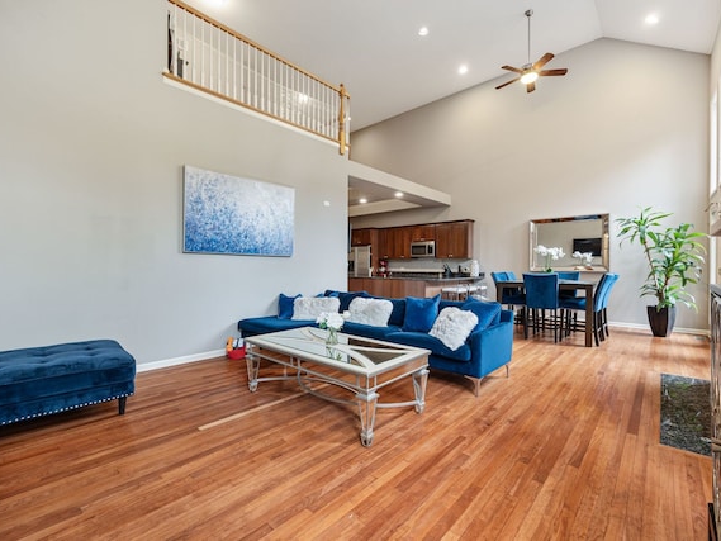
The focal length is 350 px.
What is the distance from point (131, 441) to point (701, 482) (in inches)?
128

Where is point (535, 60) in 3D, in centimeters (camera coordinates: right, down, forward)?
(350, -419, 679)

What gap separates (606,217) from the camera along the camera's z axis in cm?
612

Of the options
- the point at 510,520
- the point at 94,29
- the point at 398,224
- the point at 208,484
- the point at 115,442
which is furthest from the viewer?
the point at 398,224

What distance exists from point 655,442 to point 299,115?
560 centimetres

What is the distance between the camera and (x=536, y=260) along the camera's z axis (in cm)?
692

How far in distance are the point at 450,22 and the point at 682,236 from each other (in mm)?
4954

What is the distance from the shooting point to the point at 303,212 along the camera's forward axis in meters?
5.21

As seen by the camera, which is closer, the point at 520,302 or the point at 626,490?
the point at 626,490

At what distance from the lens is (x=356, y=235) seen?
32.3 feet

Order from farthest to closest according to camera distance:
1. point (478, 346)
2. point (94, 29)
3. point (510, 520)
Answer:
1. point (94, 29)
2. point (478, 346)
3. point (510, 520)

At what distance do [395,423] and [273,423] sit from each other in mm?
865

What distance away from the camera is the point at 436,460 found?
6.47 ft

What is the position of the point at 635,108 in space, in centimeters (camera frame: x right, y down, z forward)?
(481, -283, 588)

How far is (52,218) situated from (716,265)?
8378mm

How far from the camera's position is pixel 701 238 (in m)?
5.38

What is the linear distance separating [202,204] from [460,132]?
20.8ft

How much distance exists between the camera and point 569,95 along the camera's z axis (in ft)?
21.5

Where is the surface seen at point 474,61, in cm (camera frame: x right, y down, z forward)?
(229, -418, 685)

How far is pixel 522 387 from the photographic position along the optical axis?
10.4ft

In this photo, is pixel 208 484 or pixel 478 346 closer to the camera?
pixel 208 484

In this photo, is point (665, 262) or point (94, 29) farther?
point (665, 262)

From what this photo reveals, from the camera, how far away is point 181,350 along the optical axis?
158 inches
